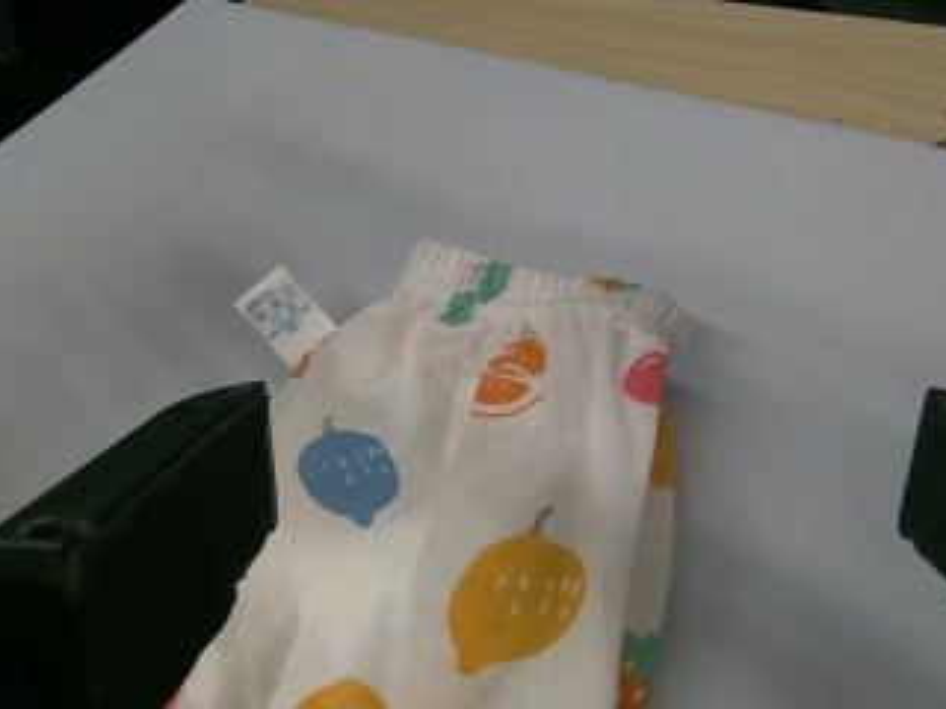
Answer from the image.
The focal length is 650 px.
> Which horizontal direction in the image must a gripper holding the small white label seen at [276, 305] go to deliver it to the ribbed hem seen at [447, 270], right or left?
Right
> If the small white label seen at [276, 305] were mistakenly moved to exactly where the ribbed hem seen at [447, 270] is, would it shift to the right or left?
Right
